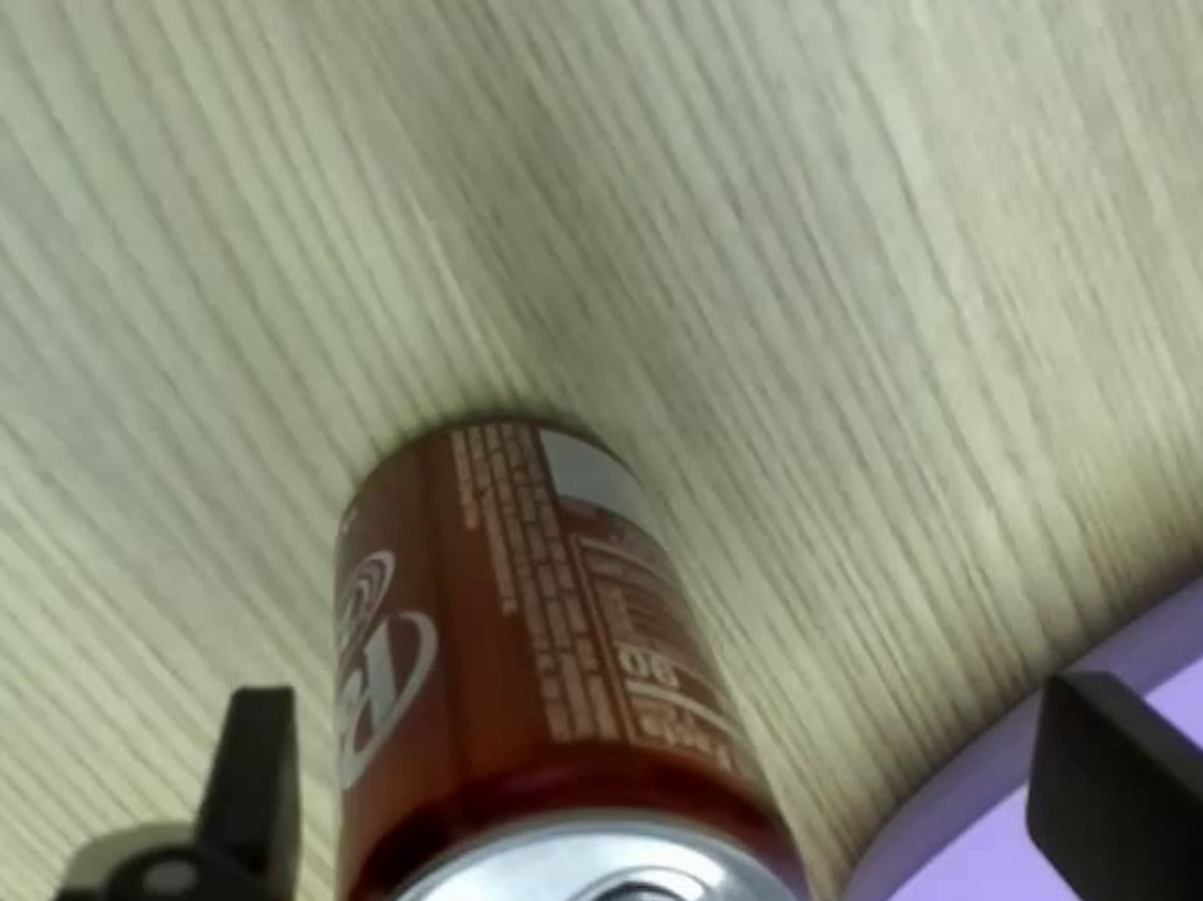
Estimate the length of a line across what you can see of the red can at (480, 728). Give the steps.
True size ≈ 5.2 cm
Edges: (336, 730), (739, 726)
Apparent size = √((739 - 336)² + (730 - 726)²) = 403 px
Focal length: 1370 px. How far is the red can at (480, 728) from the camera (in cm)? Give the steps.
Distance = focal length · true size / apparent size = 1370 · 5.2 / 403 = 17.7 cm
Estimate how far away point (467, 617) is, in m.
0.178
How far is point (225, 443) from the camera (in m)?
0.233
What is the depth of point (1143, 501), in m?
0.246
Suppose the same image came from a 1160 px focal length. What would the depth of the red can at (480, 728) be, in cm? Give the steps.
Distance = focal length · true size / apparent size = 1160 · 5.2 / 403 = 15.0 cm
